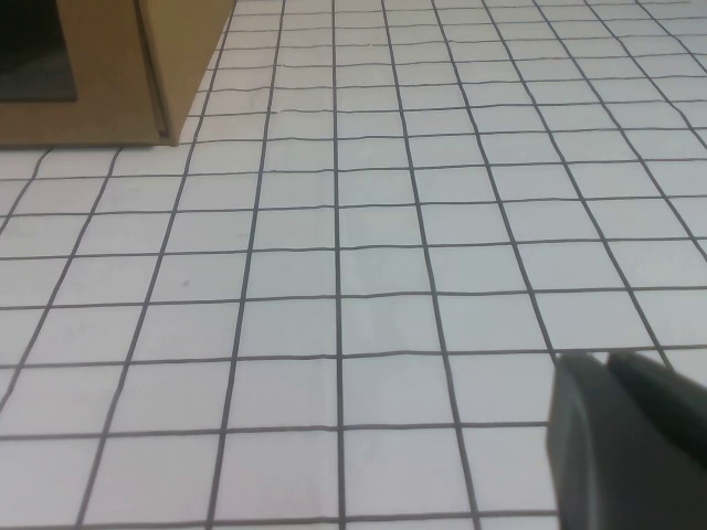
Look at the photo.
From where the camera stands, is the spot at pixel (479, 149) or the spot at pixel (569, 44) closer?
The spot at pixel (479, 149)
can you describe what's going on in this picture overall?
it's a white surface covered in a grid of dark lines, seen at an angle. a brown boxy object with a dark panel sits in the top left corner, and a blurry dark gripper part pokes in at the bottom right.
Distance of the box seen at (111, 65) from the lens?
Approximately 16.1 in
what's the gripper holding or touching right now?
nothing that i can see
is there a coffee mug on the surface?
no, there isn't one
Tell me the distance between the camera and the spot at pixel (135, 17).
Approximately 15.3 in
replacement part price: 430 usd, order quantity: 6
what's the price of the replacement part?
430 usd
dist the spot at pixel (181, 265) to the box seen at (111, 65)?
Approximately 5.7 in
